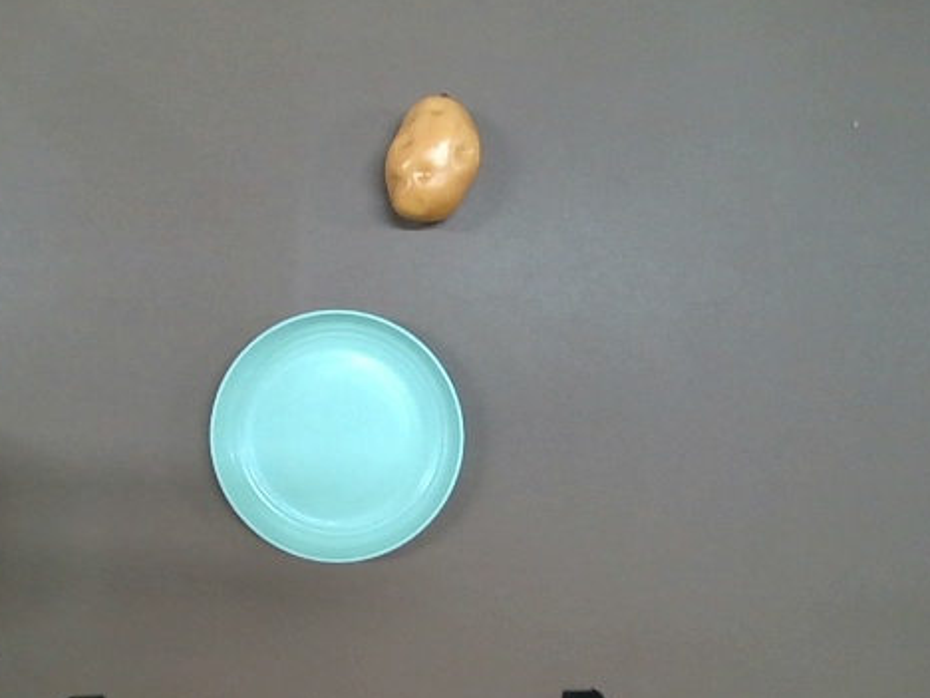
Prompt: Which one would leave more free room on a small plate if set down on it, the mint-green plate at [336, 438] or the potato?
A) the potato
B) the mint-green plate
Response: A) the potato

Prompt: If a sorter got both items wrong, which would it have put in the 'large' bin: the potato or the mint-green plate at [336, 438]?
A) the mint-green plate
B) the potato
Response: B) the potato

